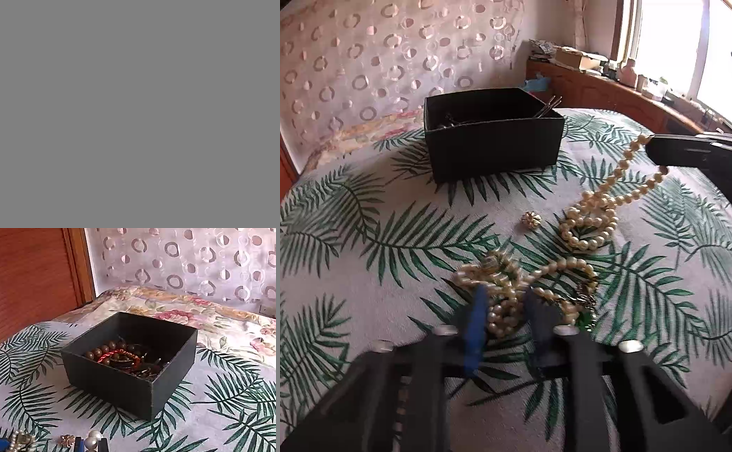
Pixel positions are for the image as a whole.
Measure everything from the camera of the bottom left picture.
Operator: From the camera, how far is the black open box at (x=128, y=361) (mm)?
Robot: Around 283 mm.
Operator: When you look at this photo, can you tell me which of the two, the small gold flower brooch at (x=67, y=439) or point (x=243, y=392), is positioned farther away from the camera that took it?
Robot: Point (x=243, y=392).
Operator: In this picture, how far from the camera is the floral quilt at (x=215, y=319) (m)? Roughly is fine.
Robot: Around 1.17 m.
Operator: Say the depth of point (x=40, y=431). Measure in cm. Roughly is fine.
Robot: Around 21 cm.
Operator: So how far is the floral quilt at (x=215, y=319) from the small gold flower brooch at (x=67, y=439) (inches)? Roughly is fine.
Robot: Around 44 in.
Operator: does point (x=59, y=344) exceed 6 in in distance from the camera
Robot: Yes.
